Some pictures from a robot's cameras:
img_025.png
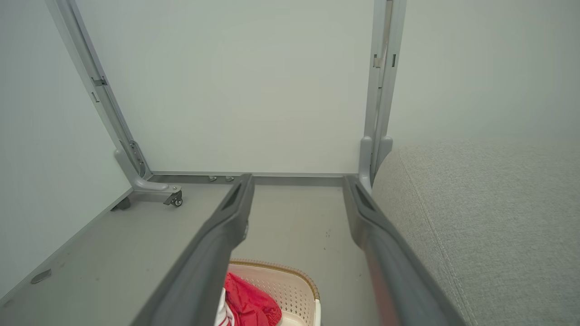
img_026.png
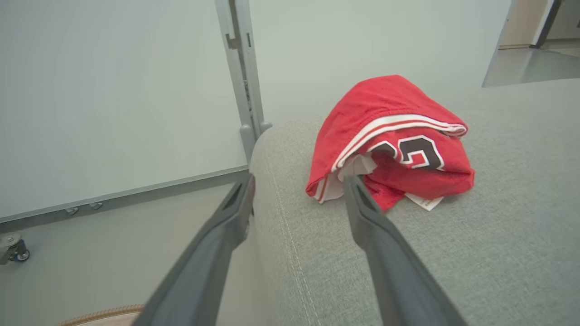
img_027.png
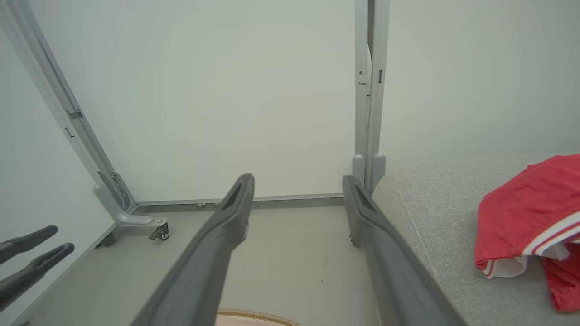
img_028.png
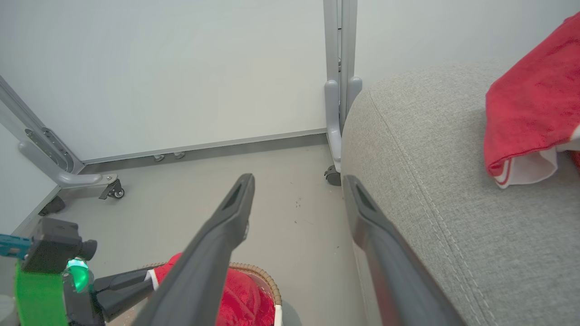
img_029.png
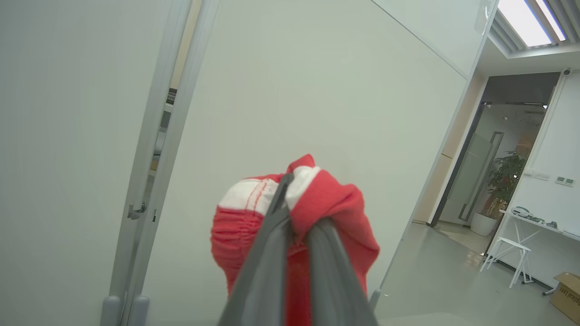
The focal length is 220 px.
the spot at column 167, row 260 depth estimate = 61.4 cm
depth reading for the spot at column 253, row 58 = 56.8 cm
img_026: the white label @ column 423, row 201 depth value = 23.8 cm
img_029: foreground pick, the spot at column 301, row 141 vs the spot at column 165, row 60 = The spot at column 165, row 60
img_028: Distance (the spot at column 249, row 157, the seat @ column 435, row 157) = 66.4 cm
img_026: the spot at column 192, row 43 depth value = 58.9 cm
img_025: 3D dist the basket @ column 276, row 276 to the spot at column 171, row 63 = 75.8 cm
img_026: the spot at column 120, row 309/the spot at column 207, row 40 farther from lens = The spot at column 207, row 40
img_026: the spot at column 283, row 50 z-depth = 65.9 cm
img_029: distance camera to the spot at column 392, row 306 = 148.7 cm
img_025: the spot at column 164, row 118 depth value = 87.7 cm
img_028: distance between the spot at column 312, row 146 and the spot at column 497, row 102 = 62.8 cm
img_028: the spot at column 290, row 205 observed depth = 62.2 cm
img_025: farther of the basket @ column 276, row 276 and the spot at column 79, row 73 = The spot at column 79, row 73
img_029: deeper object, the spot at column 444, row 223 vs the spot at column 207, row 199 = The spot at column 444, row 223
